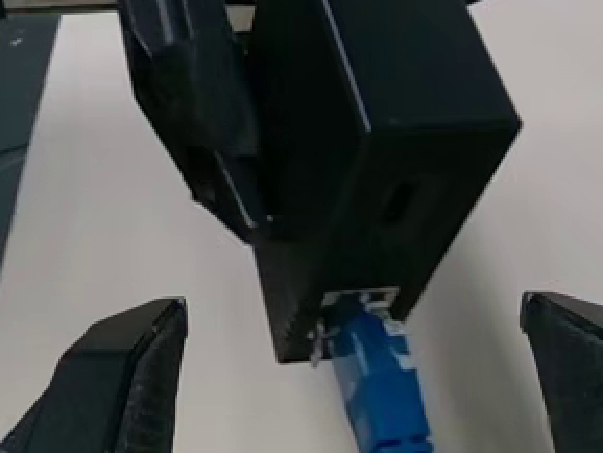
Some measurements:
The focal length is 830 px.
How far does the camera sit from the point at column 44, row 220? Approx. 325 mm
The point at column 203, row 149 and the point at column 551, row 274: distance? Approx. 172 mm
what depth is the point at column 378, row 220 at Approx. 105 mm
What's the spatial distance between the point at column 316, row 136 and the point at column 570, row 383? Approx. 42 mm
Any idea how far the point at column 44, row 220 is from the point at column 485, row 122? Approx. 262 mm
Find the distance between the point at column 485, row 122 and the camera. Approx. 94 mm
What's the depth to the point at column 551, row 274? Approx. 265 mm
